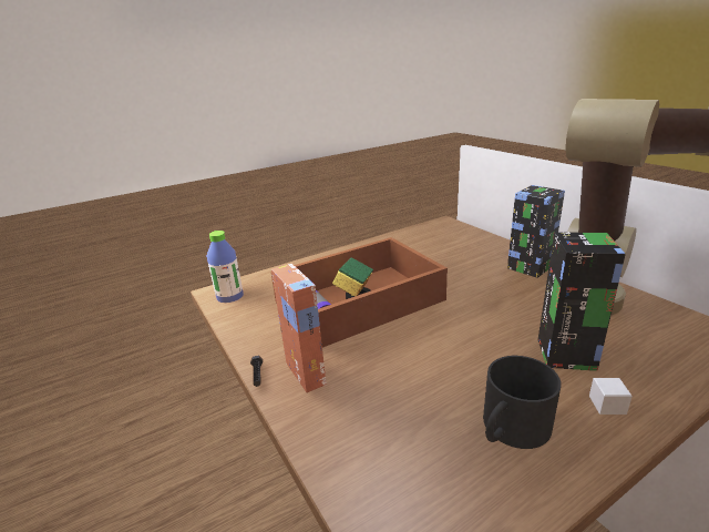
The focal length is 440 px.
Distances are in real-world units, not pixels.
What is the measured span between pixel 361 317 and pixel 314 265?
7.60 inches

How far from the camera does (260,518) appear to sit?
1.313 metres

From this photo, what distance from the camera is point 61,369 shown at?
2018 millimetres

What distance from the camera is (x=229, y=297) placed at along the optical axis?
0.946m

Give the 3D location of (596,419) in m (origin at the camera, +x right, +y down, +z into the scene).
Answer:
(0.334, 0.212, 0.603)

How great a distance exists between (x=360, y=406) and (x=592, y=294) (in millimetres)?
375

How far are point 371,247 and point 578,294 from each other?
47.1cm

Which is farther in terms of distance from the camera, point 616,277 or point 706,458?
point 706,458

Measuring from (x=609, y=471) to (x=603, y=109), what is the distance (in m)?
0.488

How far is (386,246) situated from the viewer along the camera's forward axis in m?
1.021

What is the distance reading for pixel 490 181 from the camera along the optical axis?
4.062 ft

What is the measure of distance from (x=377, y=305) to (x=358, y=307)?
0.041m

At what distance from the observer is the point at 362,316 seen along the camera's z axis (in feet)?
2.648

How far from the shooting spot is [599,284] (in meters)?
0.624

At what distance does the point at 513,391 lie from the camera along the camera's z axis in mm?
636

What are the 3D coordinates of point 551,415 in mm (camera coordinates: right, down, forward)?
(248, 188, 550)

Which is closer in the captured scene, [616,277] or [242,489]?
[616,277]

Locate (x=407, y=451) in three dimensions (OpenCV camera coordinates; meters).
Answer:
(0.069, 0.244, 0.574)

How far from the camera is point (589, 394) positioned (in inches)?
25.15

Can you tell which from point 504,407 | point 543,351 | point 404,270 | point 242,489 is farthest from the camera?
point 242,489

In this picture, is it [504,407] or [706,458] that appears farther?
[706,458]

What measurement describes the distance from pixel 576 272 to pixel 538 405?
0.205m

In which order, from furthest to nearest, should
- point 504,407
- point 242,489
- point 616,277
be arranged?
point 242,489
point 616,277
point 504,407
